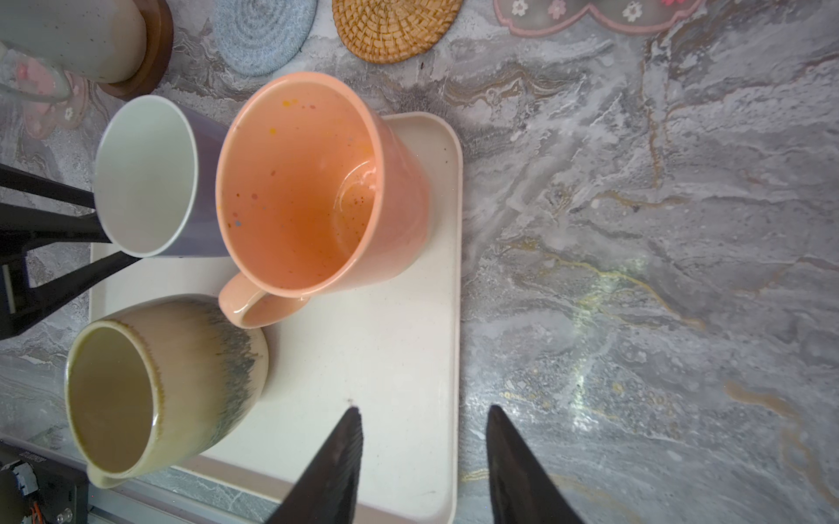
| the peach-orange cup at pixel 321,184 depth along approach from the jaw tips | 13.7 centimetres |
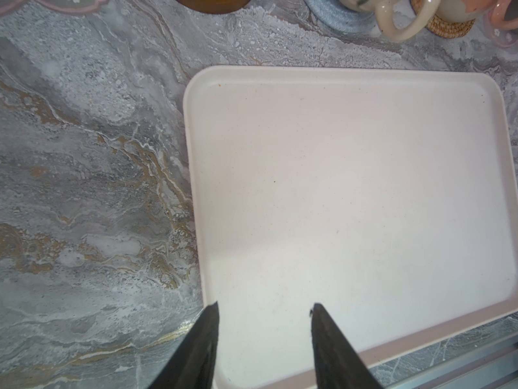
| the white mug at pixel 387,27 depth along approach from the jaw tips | 18.4 centimetres |
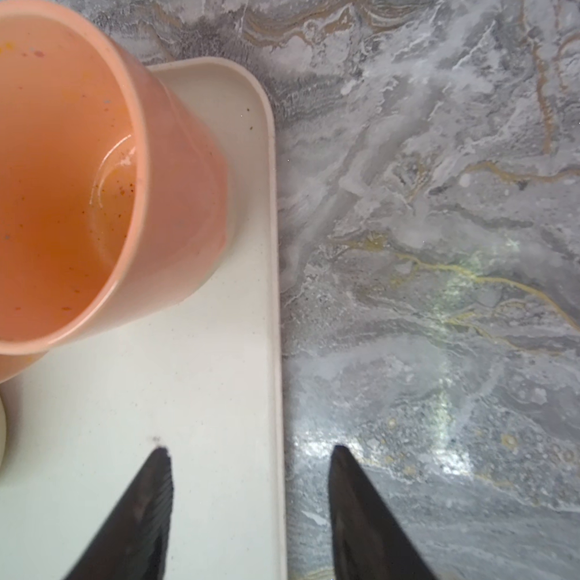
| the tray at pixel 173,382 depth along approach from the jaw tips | 8.4 centimetres |
